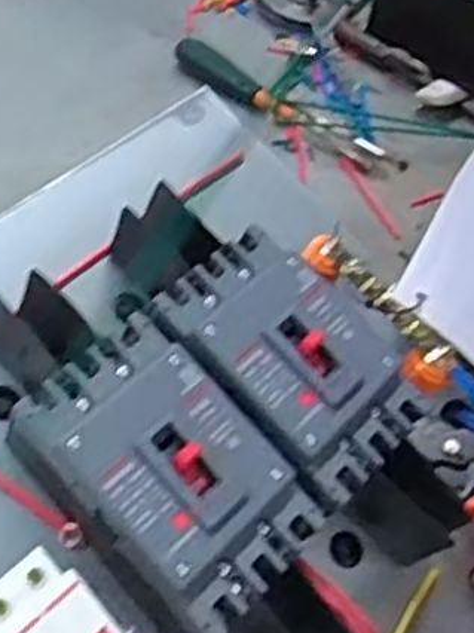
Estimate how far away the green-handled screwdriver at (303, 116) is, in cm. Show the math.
Edge pixels: (175, 45), (406, 171)
True size across the line of sight ≈ 20.4 cm
Size in pixels = √((406 − 175)² + (171 − 45)²) = 263 px
Focal length ≈ 940 px
Depth = focal length × true size / size in pixels = 940 × 20.4 / 263 = 72.9 cm
